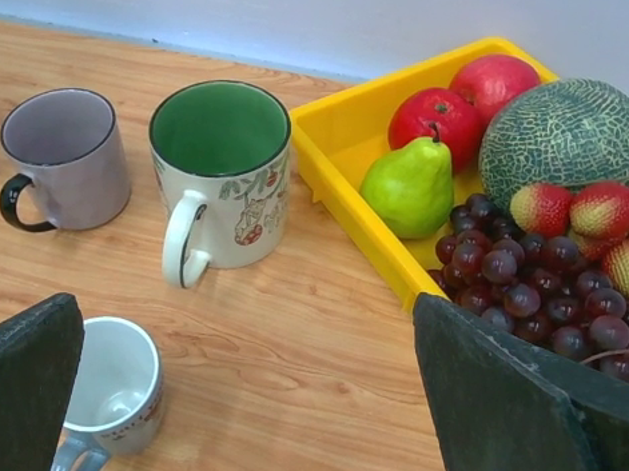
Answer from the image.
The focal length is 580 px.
After turning the printed photo 180 degrees, which side of the netted melon is the green pear on, left or right? Answer in JSON. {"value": "right"}
Do you agree or disagree: the gripper isn't to the right of the netted melon in the wrist camera image. Answer in JSON. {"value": "agree"}
If someone wants the gripper to back off from the green pear, which way, right or left, should they move it in the camera's view? Answer in JSON. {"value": "left"}
